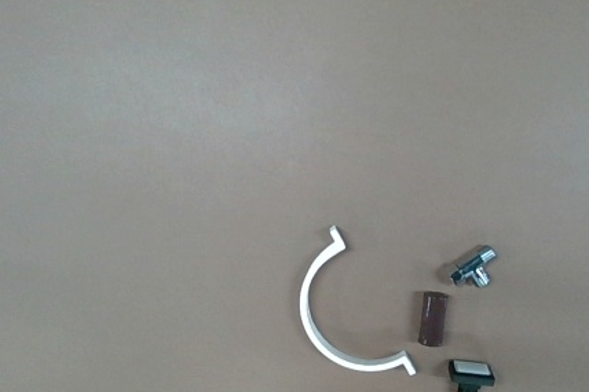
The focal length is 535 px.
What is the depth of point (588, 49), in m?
0.596
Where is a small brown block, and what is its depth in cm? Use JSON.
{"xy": [432, 316], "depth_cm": 62.4}
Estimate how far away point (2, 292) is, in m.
0.666
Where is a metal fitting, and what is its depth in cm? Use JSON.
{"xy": [473, 267], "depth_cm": 61.8}
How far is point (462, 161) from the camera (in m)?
0.620
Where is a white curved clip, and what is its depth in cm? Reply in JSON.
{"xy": [324, 345], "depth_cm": 63.9}
